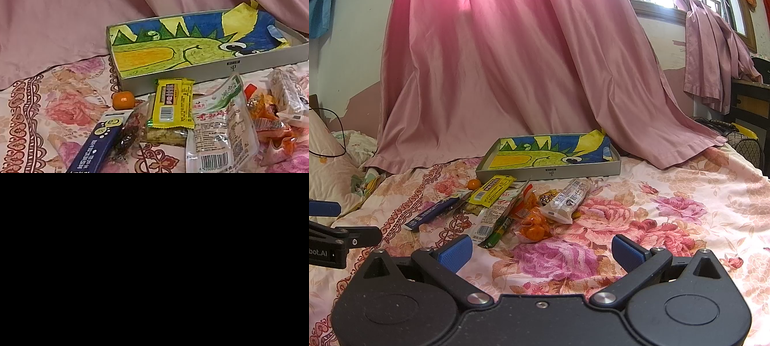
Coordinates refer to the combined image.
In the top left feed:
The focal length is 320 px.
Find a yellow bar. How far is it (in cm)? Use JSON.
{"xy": [172, 103], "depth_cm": 41.3}
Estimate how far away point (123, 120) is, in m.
0.41
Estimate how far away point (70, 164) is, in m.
0.37
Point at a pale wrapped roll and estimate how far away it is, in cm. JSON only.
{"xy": [289, 91], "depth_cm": 38.7}
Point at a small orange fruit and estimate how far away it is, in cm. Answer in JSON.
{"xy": [123, 100], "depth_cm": 46.0}
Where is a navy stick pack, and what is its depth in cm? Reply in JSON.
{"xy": [91, 156], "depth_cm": 36.0}
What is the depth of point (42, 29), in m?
0.67
